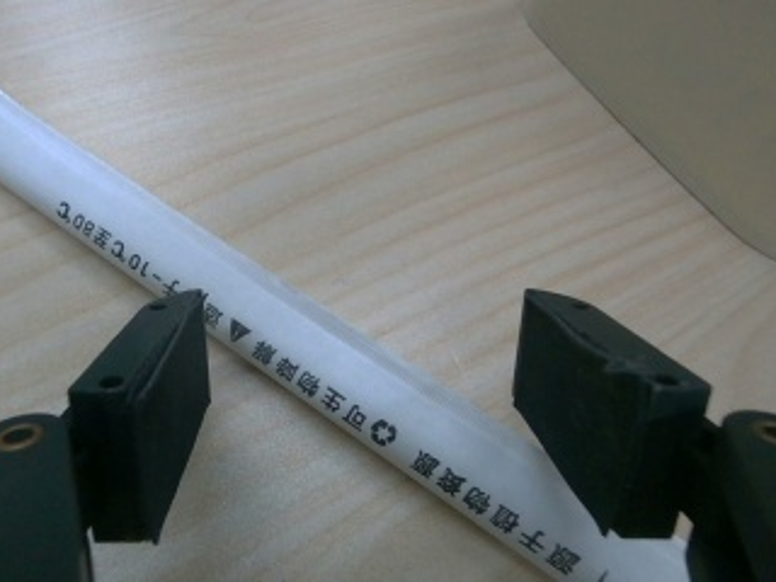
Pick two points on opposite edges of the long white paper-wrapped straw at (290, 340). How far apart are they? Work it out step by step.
Physical size ≈ 2.0 cm
Endpoints: (267, 375), (316, 303)
Size in pixels = sqrt((316 - 267)^2 + (375 - 303)^2) = 87 px
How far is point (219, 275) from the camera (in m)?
0.118
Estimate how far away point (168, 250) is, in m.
0.120
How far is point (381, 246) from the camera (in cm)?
13.8
